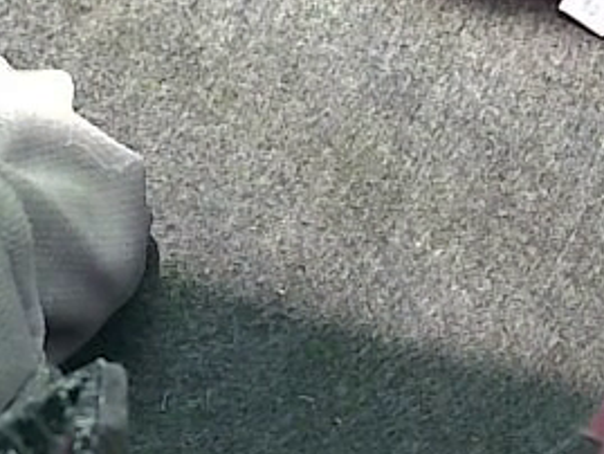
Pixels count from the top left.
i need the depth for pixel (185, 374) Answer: 23.5 centimetres
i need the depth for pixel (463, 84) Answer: 26.5 centimetres
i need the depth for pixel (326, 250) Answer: 24.9 centimetres
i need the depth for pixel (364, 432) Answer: 24.9 centimetres
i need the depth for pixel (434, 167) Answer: 26.1 centimetres
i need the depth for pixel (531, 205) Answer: 26.9 centimetres
